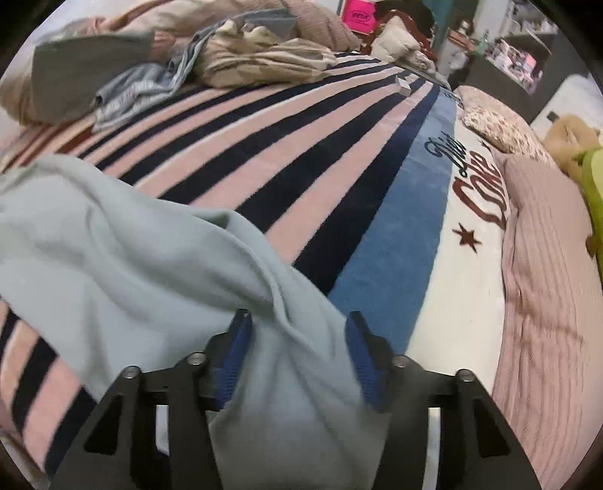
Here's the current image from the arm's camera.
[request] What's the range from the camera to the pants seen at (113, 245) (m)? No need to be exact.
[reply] It's about 0.13 meters away.
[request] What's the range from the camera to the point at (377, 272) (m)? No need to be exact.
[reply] It's about 0.16 meters away.
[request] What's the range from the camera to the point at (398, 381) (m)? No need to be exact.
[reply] It's about 0.06 meters away.
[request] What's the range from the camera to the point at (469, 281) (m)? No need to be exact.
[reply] It's about 0.16 meters away.
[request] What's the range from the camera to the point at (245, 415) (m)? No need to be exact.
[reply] It's about 0.10 meters away.
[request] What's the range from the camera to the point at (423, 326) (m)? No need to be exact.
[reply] It's about 0.14 meters away.
